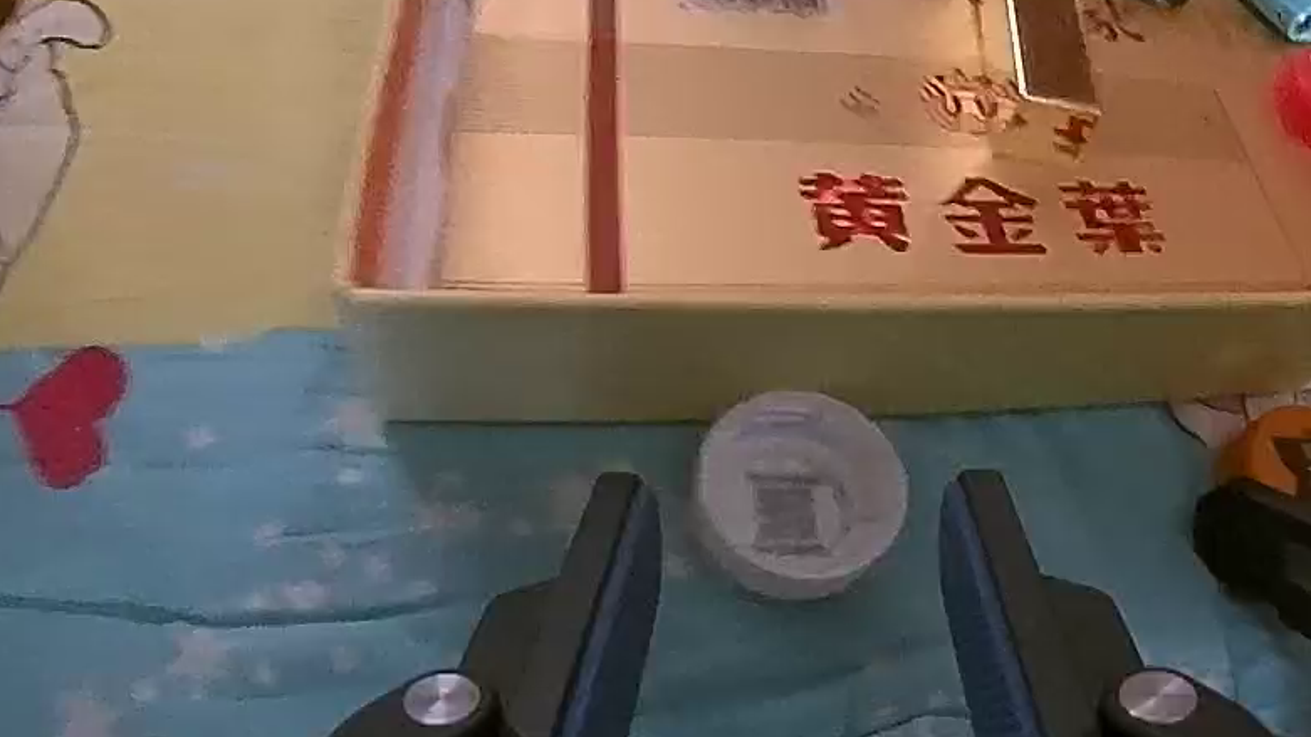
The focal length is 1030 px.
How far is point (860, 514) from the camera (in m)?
0.148
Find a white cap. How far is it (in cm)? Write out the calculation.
Position in the image: (803, 494)
Endpoints: (689, 496), (908, 496)
Apparent span = 908 - 689 = 219 px
Real span ~ 3.2 cm
Distance from the camera = focal length * real span / apparent span = 1030 * 3.2 / 219 = 15.1 cm
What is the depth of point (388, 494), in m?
0.140
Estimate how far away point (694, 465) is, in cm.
15.5
